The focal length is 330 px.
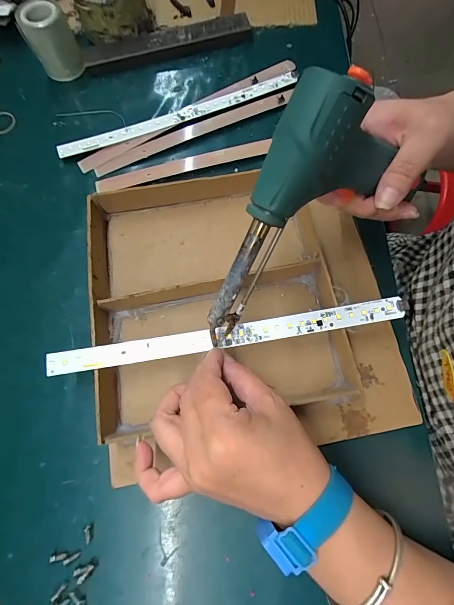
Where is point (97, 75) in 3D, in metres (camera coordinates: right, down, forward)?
(-0.161, -0.285, 0.412)

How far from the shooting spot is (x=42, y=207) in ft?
1.19

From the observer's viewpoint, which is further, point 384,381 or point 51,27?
point 51,27

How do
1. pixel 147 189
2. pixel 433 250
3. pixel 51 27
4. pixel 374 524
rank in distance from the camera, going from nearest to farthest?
pixel 374 524
pixel 433 250
pixel 147 189
pixel 51 27

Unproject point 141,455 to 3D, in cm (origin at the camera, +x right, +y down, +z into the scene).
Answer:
(-6.1, 10.9, 24.1)

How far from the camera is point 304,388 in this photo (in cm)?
28.5

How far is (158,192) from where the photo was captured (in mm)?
324

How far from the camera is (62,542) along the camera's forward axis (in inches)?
10.39

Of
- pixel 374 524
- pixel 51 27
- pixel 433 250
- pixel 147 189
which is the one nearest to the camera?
pixel 374 524

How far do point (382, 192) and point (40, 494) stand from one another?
351 mm

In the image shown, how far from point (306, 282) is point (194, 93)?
28.1 cm

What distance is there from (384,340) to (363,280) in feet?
0.20

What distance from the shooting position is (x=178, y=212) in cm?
34.7

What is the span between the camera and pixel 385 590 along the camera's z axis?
0.18 metres

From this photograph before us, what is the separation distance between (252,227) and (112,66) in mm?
349

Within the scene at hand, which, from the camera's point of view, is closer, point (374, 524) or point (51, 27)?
point (374, 524)

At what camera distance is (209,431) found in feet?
0.64

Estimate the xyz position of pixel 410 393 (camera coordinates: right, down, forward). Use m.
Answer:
(0.157, 0.077, 0.280)

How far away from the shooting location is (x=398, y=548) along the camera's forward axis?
7.88 inches

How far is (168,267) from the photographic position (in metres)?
0.33

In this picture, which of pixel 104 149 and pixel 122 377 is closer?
pixel 122 377

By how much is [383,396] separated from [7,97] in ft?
1.76

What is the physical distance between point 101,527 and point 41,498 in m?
0.06
